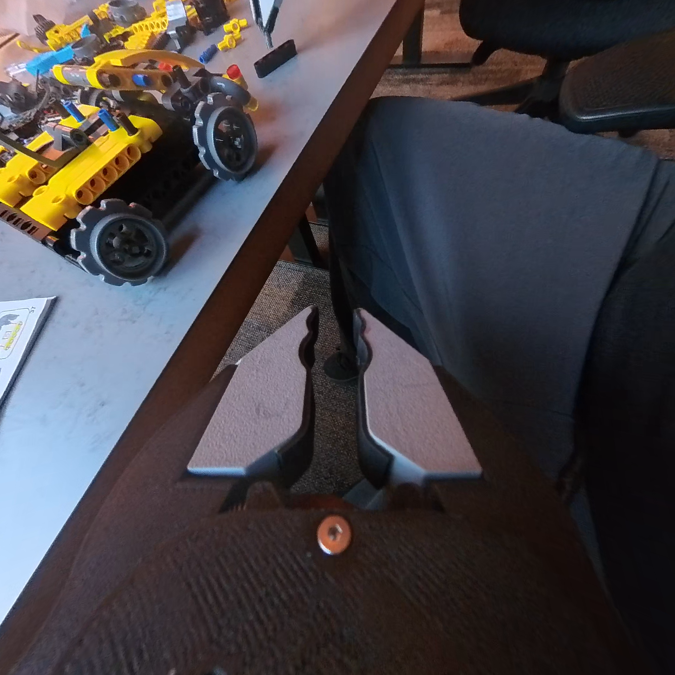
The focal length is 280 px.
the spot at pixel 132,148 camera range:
5.6 in.
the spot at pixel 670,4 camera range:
20.8 in.
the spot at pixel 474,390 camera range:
6.8 in.
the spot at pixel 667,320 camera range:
5.1 in.
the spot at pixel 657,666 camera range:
4.2 in.
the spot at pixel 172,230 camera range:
6.6 in.
